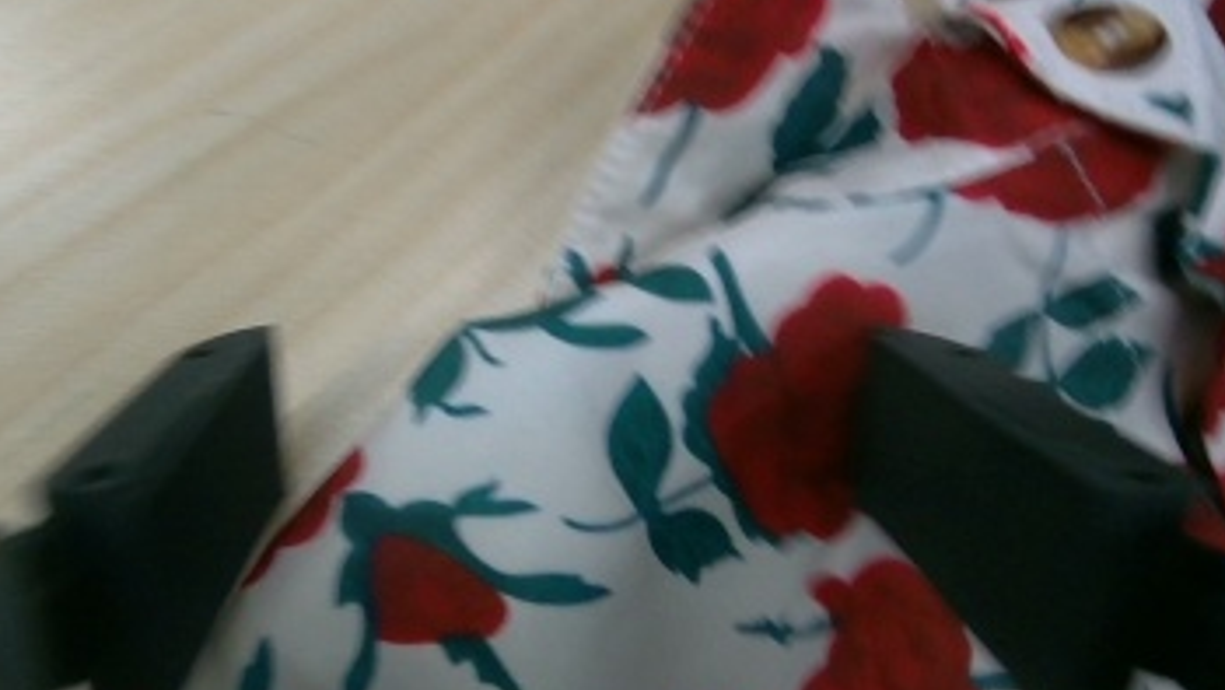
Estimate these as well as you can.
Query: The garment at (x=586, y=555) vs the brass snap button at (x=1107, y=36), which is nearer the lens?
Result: garment
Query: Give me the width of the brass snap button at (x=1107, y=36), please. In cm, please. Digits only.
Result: 1.4
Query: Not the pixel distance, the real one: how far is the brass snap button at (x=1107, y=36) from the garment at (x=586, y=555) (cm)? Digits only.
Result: 9.5
